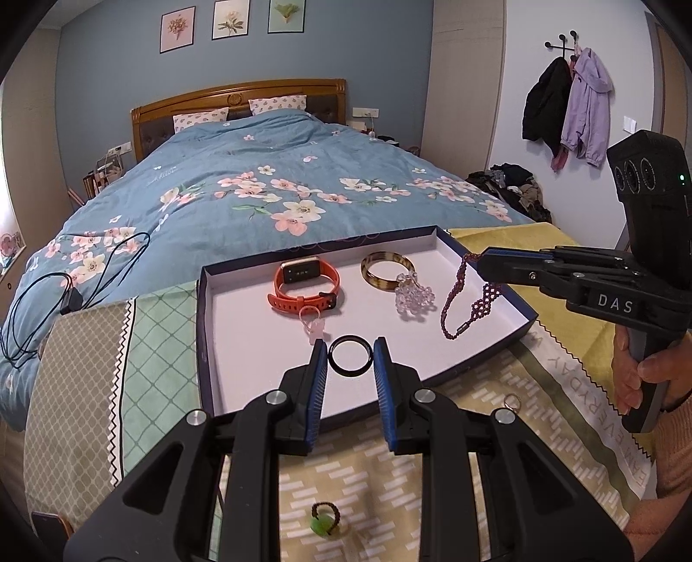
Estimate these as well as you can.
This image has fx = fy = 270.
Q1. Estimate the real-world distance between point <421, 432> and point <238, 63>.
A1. ~236.8 centimeters

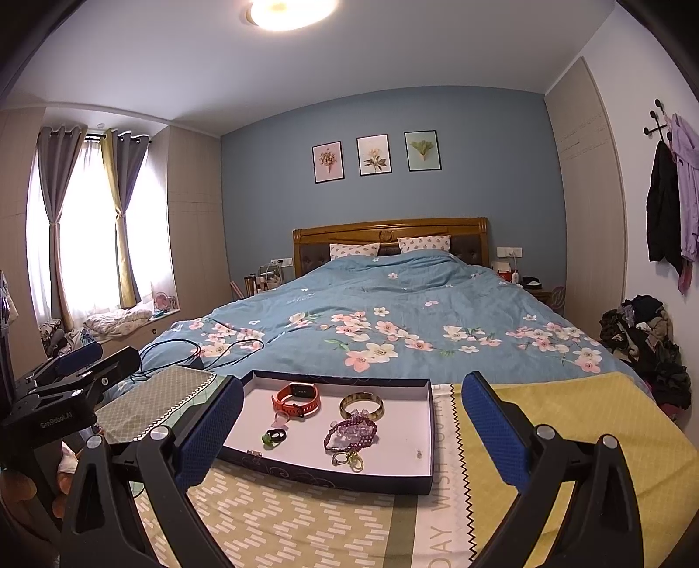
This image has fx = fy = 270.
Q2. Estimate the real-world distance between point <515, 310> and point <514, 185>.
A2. ~164.3 centimeters

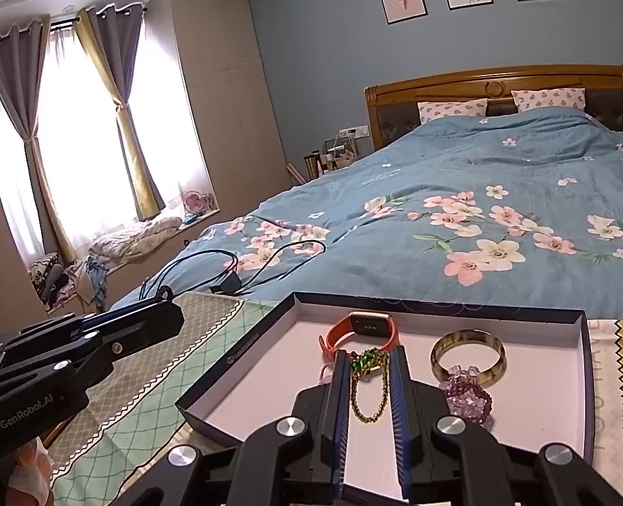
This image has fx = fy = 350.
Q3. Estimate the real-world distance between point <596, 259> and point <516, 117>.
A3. ~143.6 centimeters

